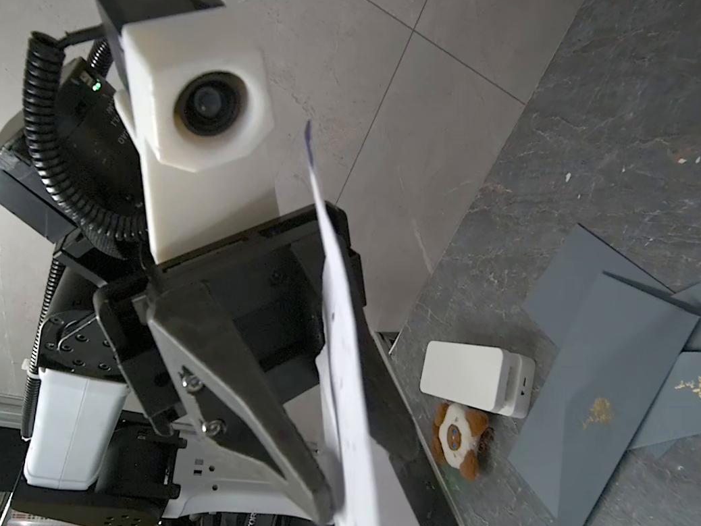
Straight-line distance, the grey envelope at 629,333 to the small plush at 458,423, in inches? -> 8.5 in
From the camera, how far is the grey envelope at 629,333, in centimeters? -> 43.0 cm
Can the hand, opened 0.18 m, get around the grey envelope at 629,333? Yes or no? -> Yes
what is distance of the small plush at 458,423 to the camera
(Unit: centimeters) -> 55.5 cm
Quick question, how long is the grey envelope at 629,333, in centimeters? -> 22.0 cm
